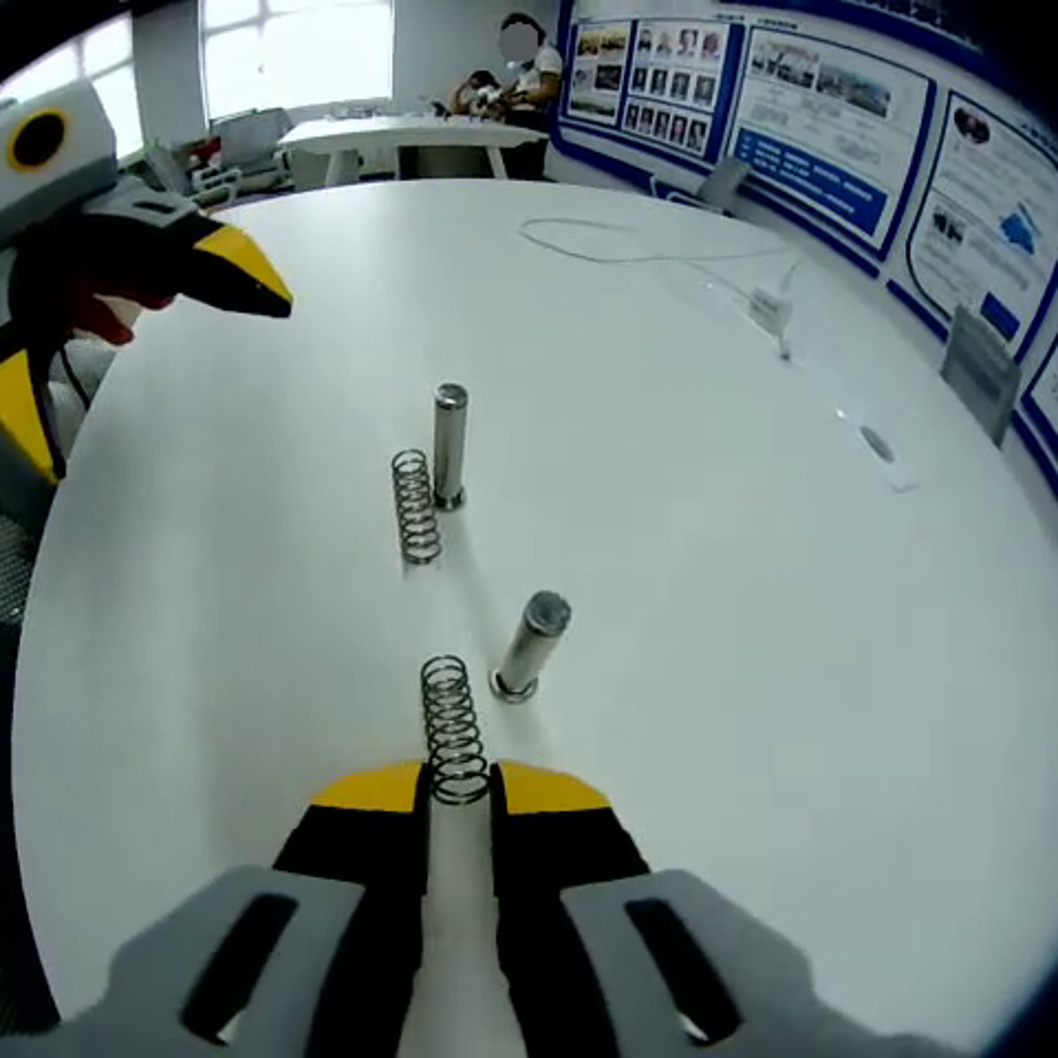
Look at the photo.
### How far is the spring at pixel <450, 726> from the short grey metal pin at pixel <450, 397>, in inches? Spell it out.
four inches

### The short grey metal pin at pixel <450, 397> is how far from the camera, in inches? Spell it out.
six inches

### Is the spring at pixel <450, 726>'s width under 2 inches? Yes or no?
yes

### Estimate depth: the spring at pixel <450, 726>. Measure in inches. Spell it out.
six inches

